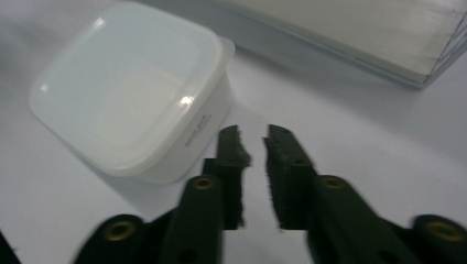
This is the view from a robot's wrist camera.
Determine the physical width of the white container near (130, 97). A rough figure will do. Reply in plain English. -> The real width of the white container near (130, 97) is roughly 13 cm.
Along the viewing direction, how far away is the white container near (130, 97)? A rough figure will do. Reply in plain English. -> The z-distance from the camera to the white container near (130, 97) is 15 cm.
